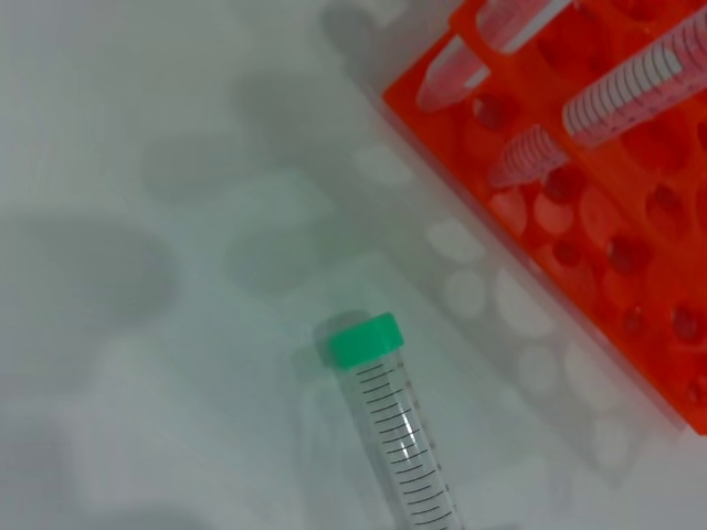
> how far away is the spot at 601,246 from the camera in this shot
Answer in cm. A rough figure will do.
24 cm
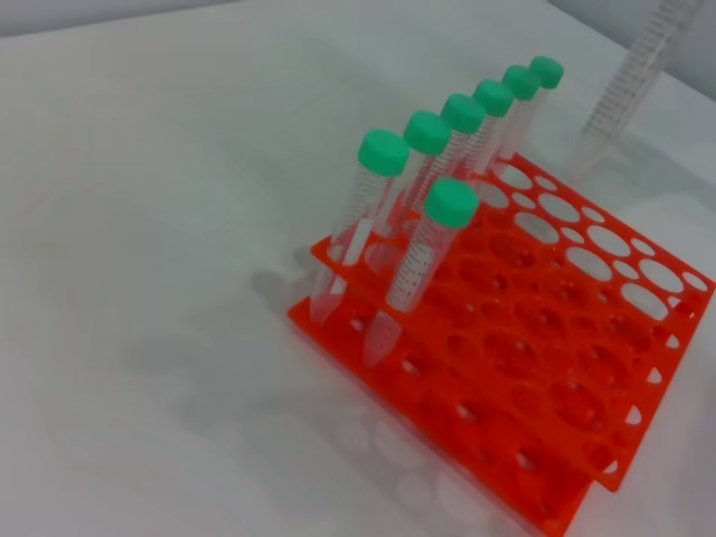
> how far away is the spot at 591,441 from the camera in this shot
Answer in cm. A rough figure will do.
30 cm
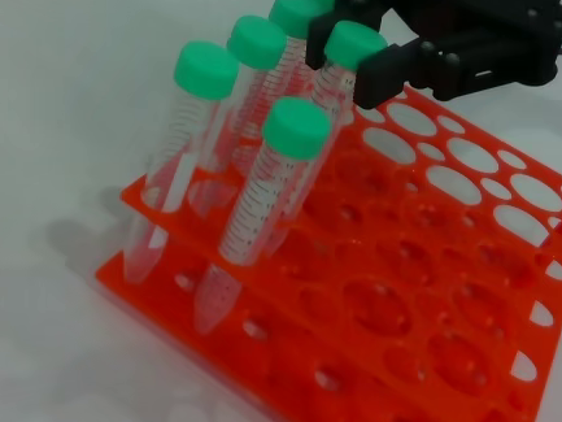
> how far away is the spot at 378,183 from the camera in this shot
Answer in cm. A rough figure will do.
38 cm
